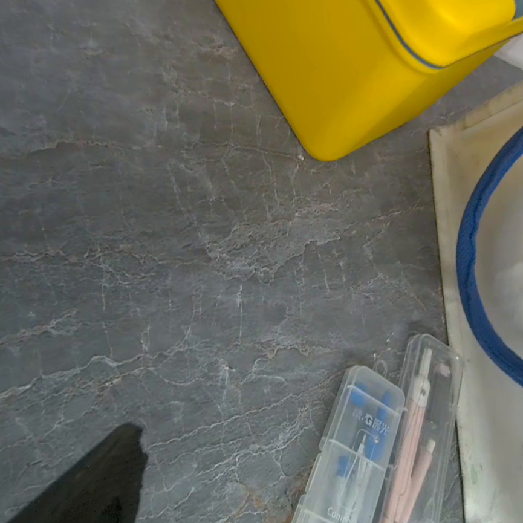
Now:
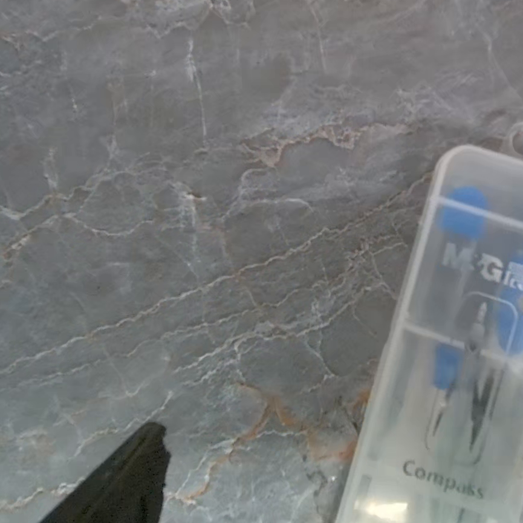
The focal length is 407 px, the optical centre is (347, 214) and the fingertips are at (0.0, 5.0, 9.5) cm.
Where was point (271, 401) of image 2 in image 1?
[251, 492]
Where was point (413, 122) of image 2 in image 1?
[333, 348]
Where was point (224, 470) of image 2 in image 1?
out of view
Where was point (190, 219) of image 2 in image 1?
[224, 381]
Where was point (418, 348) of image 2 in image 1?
[331, 457]
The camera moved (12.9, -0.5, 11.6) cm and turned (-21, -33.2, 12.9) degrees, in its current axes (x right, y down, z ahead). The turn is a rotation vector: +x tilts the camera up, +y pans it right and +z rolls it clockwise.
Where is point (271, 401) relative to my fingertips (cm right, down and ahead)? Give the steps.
In image 1: (251, 492)
Lens distortion: small
Without the rotation = (251, 492) rotated by (21, 33.2, -12.9) degrees = (536, 307)
Parallax in x = 536 - 271 = 265 px
Pixels from centre = 536 - 347 = 189 px
Depth = (focal length · move right - pixels from centre · move ahead) / parallax = (407 · 12.9 - 189 · 11.6) / 265 = (5250.3 - 2192.4) / 265 = 3057.9 / 265 = 11.5 cm
Right of the camera ≈ -2.2 cm
Down from the camera ≈ 5.0 cm
Offset = (right, down, depth) - fingertips = (-2.2, 5.0, 11.5) - (0.0, 5.0, 9.5) = (-2.2, 0.0, 2.0) cm
Between the fingers? no
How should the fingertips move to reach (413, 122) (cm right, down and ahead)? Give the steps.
In image 1: (333, 348)
Lens distortion: small
Without the rotation = (333, 348) rotated by (21, 33.2, -12.9) degrees = (607, 171)
Parallax in x = 607 - 413 = 194 px
Pixels from centre = 607 - 347 = 260 px
Depth = (focal length · move right - pixels from centre · move ahead) / parallax = (407 · 12.9 - 260 · 11.6) / 194 = (5250.3 - 3016) / 194 = 2234.3 / 194 = 11.5 cm
Right of the camera ≈ 1.9 cm
Down from the camera ≈ -2.4 cm
Offset = (right, down, depth) - fingertips = (1.9, -2.4, 11.5) - (0.0, 5.0, 9.5) = (1.9, -7.4, 2.0) cm
Between the fingers? no
